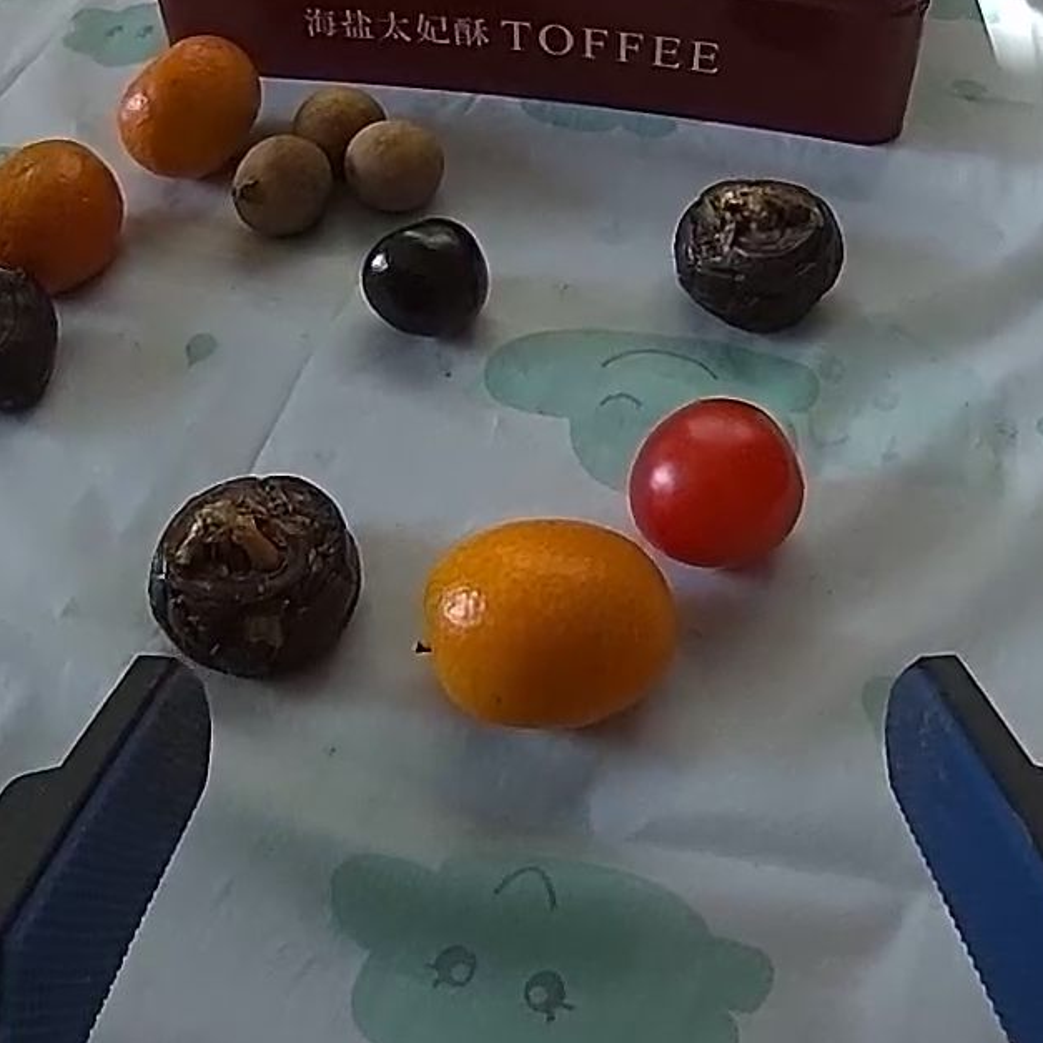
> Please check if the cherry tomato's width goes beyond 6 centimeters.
No.
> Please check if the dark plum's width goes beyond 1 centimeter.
Yes.
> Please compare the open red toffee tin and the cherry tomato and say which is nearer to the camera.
cherry tomato
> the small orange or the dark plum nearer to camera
small orange
